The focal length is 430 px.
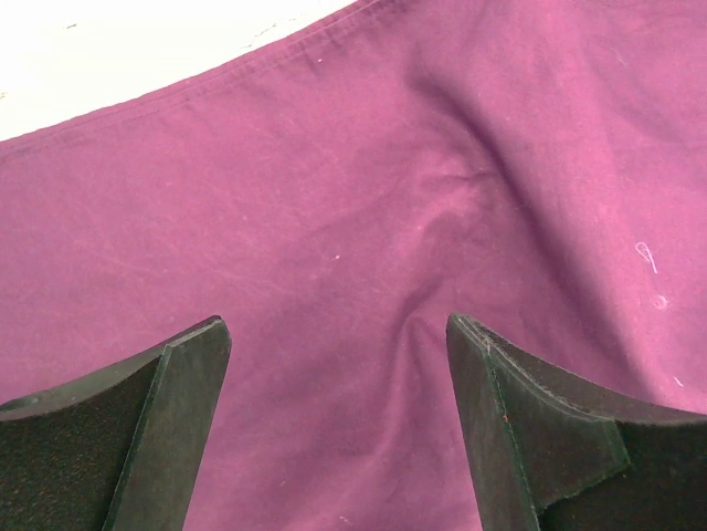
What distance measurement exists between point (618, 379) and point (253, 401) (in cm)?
18.3

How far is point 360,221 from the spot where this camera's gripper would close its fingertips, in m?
0.098

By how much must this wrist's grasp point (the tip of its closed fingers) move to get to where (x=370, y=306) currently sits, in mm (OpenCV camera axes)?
(14, 0, 77)

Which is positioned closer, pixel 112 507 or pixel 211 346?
pixel 112 507

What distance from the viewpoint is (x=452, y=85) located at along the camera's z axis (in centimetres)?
22.2

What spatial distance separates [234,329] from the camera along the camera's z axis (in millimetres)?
244

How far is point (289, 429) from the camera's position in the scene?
9.01 inches

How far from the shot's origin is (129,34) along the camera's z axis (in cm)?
24.8

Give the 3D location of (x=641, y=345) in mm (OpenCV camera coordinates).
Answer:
(130, 34, 196)

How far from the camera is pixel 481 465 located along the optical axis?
112 millimetres

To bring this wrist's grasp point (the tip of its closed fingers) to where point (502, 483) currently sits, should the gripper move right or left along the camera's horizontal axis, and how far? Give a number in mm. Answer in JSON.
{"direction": "right", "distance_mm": 40}

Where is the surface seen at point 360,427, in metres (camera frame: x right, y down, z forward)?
(0.002, 0.084, 0.233)

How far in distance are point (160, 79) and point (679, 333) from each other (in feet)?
1.008

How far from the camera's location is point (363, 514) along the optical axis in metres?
0.231

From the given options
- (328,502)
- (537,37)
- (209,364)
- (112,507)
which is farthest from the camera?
(328,502)

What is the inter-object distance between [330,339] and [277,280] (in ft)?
0.146

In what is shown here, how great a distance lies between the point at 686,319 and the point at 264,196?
0.229 m

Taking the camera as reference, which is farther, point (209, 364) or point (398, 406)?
point (398, 406)

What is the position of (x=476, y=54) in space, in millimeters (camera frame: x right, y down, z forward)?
(59, -107, 213)

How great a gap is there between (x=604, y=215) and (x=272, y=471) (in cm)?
20.8

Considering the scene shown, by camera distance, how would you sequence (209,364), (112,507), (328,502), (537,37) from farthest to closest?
1. (328,502)
2. (537,37)
3. (209,364)
4. (112,507)

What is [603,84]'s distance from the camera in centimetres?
26.3

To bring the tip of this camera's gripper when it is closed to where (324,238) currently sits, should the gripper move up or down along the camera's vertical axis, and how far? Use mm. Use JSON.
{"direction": "up", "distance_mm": 37}

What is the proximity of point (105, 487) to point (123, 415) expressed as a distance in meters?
0.012

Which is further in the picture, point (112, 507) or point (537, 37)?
point (537, 37)

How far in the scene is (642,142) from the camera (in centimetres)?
24.7

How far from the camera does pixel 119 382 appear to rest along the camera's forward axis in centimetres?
8.7
